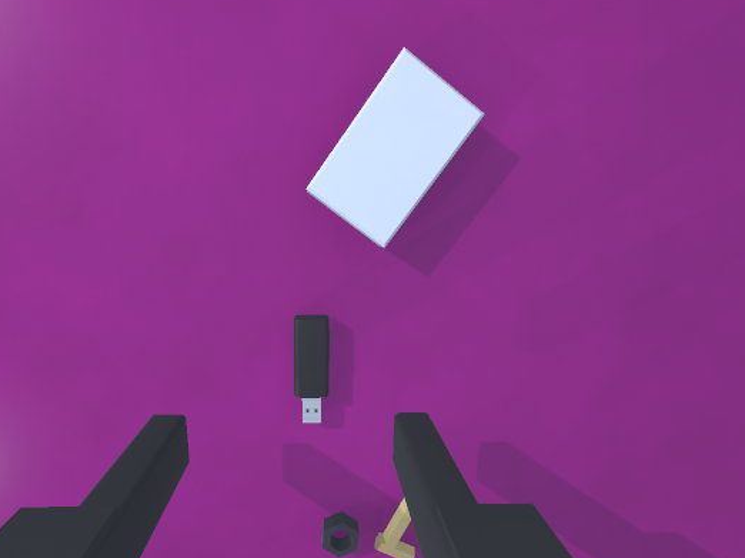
- what's the in-plane offset to the nut from the tool tip's line
Answer in mm. A rough figure will do. Return JSON. Positive means right and up.
- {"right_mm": 21, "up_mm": -71}
- Vertical misalignment, gripper frame, to the plug: how much and which way? Answer in mm. A rough figure will do. Return JSON. Count up as positive.
- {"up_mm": 19}
- How do I reposition the tool tip sideways and up or down so it's aimed at the hex key? Answer in mm. A rough figure will do. Return JSON. Positive means right and up.
- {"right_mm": 45, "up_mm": -63}
- I'm aiming for the block: left or right from here? Return JSON.
- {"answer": "right"}
- What left-right shift would put the TCP in line with the plug? Answer in mm. A rough figure will do. Return JSON. Positive means right.
- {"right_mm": 7}
- Moving forward 60 millimeters along where it's aimed, does the hand stay short of the hex key? Return JSON.
- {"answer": false}
